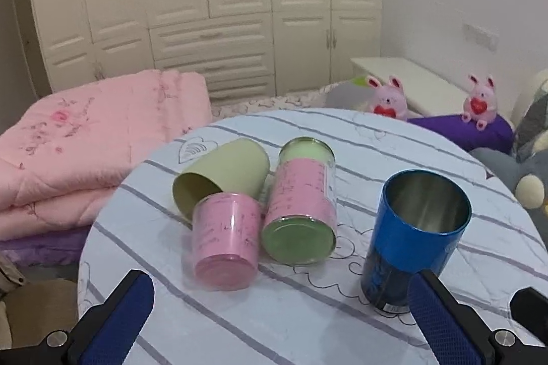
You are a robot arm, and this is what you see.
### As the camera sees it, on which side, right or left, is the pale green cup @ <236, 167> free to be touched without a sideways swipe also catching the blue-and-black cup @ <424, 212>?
left

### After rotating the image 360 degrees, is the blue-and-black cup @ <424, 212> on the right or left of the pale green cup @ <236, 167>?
right

